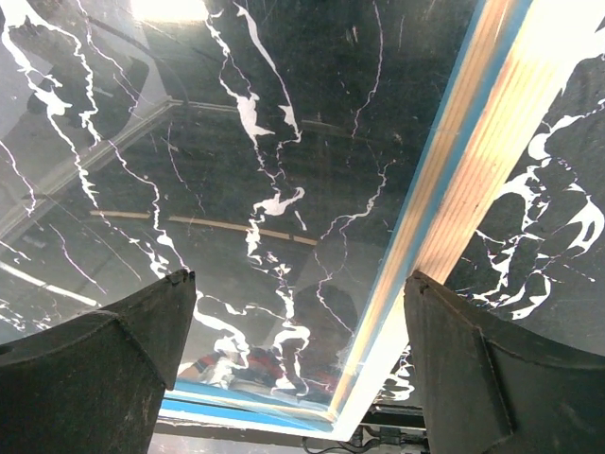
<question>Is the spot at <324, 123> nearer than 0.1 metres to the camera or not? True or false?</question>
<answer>False.</answer>
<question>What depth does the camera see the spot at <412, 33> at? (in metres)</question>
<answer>Somewhere near 0.11 metres.</answer>
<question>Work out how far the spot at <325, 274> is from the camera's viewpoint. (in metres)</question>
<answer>It's about 0.19 metres away.</answer>
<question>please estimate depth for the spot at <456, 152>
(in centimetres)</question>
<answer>Somewhere near 12 centimetres.</answer>
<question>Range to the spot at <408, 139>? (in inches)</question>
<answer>5 inches, roughly.</answer>
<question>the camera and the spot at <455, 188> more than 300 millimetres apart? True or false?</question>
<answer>False.</answer>
